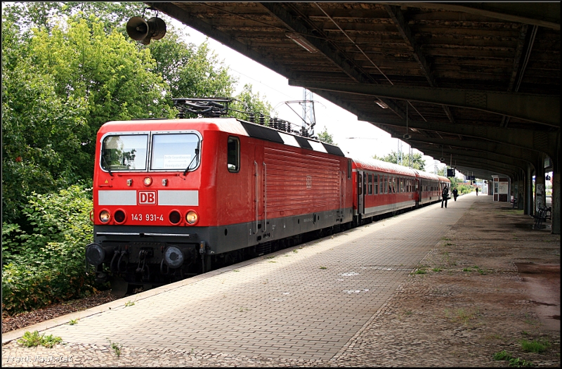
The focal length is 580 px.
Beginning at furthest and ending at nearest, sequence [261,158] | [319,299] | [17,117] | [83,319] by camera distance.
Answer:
[17,117], [261,158], [319,299], [83,319]

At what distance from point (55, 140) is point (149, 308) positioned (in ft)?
45.8

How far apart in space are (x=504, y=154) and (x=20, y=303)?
2366cm

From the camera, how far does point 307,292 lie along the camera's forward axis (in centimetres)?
906

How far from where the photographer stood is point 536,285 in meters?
9.78

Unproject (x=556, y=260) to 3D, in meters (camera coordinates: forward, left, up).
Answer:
(13.05, -6.23, -1.72)

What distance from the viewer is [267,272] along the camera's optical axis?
36.2ft

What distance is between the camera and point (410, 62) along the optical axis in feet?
48.9

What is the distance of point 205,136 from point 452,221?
68.0 ft

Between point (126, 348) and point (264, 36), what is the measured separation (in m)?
9.13

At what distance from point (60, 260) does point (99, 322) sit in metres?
6.49

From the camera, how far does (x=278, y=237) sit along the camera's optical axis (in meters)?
13.9

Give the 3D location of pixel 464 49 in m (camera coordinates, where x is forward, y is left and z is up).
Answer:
(12.95, -4.13, 3.03)

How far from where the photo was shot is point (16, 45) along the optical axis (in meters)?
24.0

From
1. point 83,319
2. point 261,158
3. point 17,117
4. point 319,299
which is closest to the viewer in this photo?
point 83,319

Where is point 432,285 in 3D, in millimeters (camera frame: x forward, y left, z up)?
(9758, -2563, -1701)

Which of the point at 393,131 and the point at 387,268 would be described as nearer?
the point at 387,268

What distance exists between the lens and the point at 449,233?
67.8 ft

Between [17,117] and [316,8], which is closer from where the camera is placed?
[316,8]

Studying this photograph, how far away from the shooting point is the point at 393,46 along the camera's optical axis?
13.2 metres

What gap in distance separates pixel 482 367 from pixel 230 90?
3864 centimetres

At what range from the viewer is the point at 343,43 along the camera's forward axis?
537 inches

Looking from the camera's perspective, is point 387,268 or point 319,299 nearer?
point 319,299
